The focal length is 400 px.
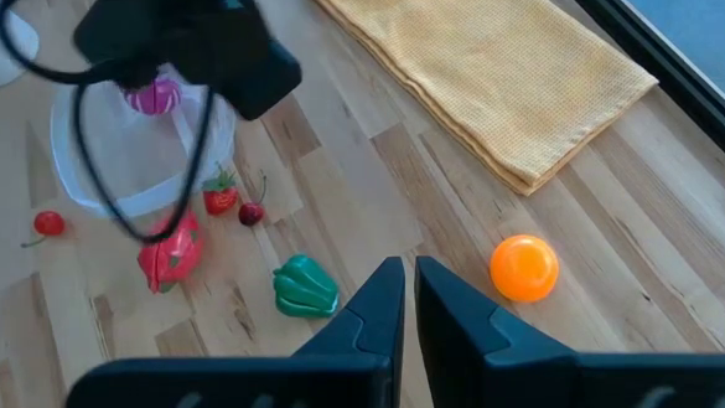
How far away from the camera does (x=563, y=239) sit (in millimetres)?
364

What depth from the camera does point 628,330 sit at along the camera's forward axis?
0.331 m

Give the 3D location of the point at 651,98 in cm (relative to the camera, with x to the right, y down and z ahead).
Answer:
(29.4, -10.7, 40.3)

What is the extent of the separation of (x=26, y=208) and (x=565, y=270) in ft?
1.817

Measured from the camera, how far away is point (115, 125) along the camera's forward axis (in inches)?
18.30

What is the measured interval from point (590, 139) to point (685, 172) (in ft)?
0.295

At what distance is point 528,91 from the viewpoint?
16.39 inches

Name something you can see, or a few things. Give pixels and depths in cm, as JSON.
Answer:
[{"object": "dark cherry", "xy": [252, 213], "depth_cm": 39.3}]

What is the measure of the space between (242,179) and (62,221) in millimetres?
190

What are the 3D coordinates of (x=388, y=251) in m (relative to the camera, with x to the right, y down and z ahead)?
(0.024, 0.044, 0.377)

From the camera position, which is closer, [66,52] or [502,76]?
[502,76]

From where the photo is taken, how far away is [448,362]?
0.243ft

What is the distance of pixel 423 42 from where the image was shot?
1.481 ft

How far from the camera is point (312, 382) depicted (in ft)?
0.117

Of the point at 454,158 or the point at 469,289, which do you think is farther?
the point at 454,158

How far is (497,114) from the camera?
1.340 feet

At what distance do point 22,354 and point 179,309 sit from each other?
0.155 m

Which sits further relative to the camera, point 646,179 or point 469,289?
point 646,179
